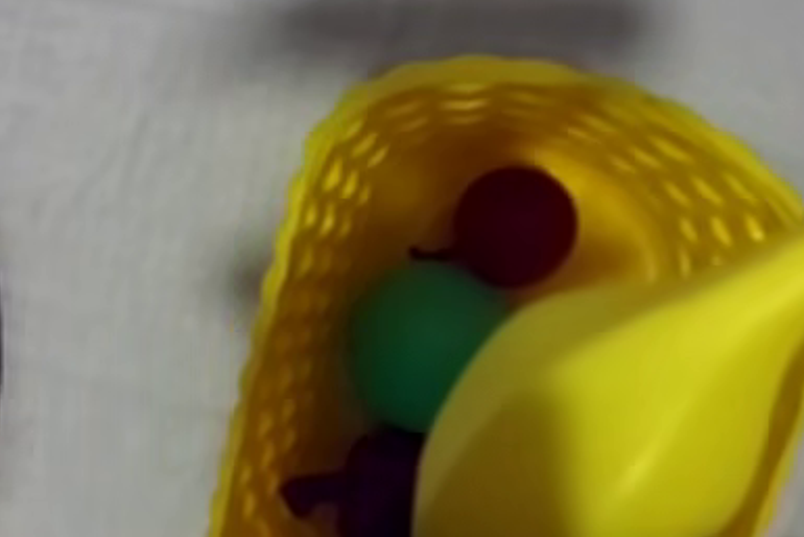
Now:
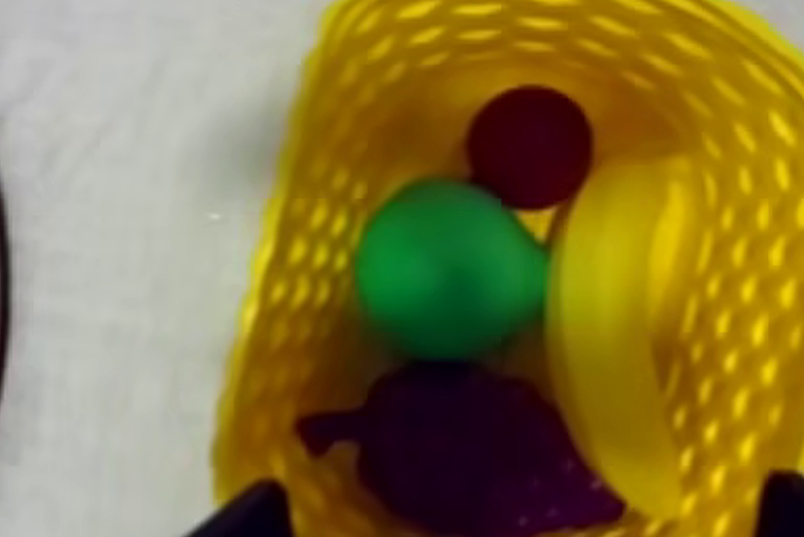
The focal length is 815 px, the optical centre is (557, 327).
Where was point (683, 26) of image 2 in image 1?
[665, 134]
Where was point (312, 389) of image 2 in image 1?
[295, 454]
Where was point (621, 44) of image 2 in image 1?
[604, 136]
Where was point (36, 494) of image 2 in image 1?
[30, 527]
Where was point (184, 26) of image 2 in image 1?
[169, 79]
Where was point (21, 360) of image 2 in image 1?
[13, 403]
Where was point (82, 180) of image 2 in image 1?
[69, 232]
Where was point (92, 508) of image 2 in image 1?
out of view
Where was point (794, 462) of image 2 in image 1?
out of view
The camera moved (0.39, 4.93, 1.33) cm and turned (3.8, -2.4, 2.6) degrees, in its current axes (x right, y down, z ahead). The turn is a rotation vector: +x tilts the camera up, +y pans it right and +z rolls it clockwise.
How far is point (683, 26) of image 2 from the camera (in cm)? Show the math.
Same point in image 1: (665, 134)
Lens distortion: too large to triangulate
Depth ≈ 24.2 cm
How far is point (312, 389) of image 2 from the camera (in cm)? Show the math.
Same point in image 1: (295, 454)
Lens distortion: too large to triangulate
Depth ≈ 27.8 cm
